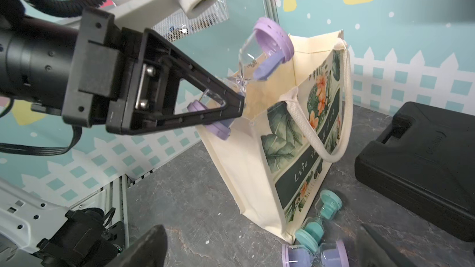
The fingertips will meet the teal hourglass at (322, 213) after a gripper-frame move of 11.5 centimeters to the right, 21.6 centimeters down and 20.7 centimeters forward.
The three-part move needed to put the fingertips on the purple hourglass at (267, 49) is 0.4 centimeters to the right, 7.1 centimeters up and 12.3 centimeters forward.
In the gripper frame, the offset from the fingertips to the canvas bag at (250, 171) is 1.9 centimeters to the left, 9.3 centimeters down and 17.0 centimeters forward.
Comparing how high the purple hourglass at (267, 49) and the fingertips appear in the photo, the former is higher.
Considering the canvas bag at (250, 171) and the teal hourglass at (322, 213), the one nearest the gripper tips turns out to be the canvas bag.
